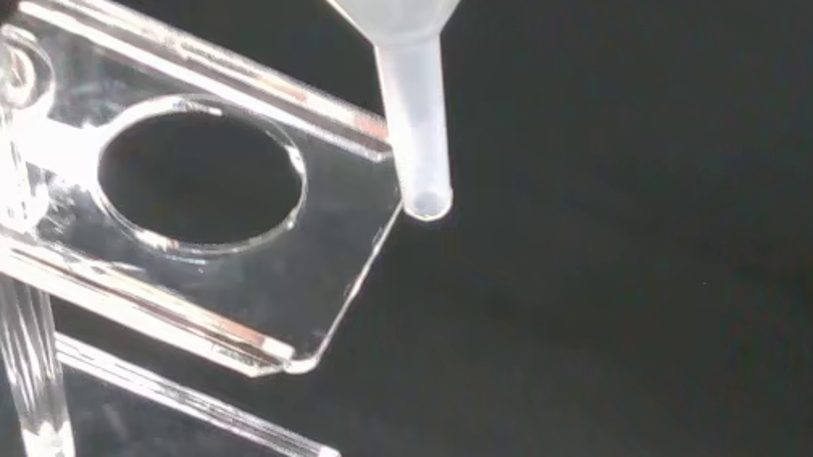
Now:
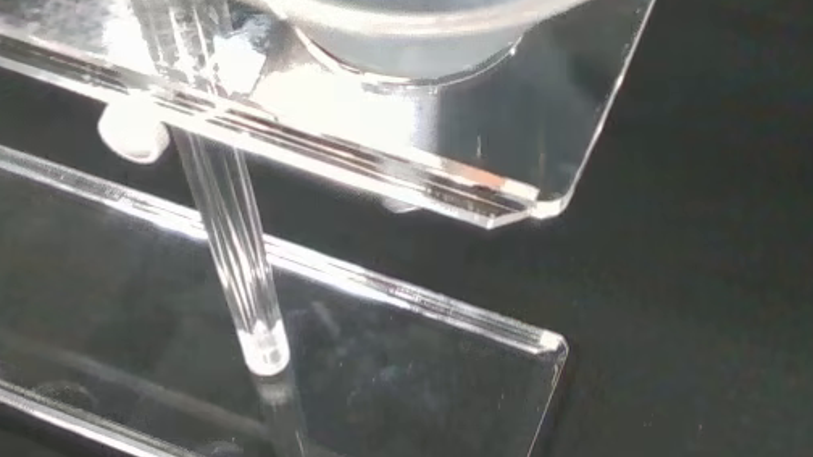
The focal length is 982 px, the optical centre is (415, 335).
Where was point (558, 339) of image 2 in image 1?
[335, 455]
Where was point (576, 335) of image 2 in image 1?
[352, 451]
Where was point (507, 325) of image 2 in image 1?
[289, 438]
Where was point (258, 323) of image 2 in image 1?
[45, 424]
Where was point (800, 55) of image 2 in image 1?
[563, 216]
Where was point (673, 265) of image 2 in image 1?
[443, 391]
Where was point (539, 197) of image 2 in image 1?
[293, 356]
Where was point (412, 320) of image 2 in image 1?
[200, 428]
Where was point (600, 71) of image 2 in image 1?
[353, 253]
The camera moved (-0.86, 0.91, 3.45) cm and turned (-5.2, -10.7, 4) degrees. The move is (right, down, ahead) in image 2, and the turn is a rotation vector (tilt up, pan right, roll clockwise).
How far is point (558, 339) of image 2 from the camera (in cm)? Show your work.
In image 1: (335, 455)
Lens distortion: small
With the camera's turn undone = (335, 455) rotated by (5.2, 10.7, -4) degrees = (524, 364)
Disparity in x = 524 - 558 = -34 px
Pixels from centre = 524 - 415 = 109 px
Depth = (focal length × move right - pixels from centre × move ahead) / disparity = (982 × (-0.86) - 109 × 3.45) / (-34) = (-844.52 - 376.05) / (-34) = -1220.57 / (-34) = 35.9 cm
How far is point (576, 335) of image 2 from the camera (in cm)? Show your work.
In image 1: (352, 451)
Lens distortion: small
With the camera's turn undone = (352, 451) rotated by (5.2, 10.7, -4) degrees = (541, 359)
Disparity in x = 541 - 576 = -35 px
Pixels from centre = 541 - 415 = 126 px
Depth = (focal length × move right - pixels from centre × move ahead) / disparity = (982 × (-0.86) - 126 × 3.45) / (-35) = (-844.52 - 434.7) / (-35) = -1279.22 / (-35) = 36.5 cm
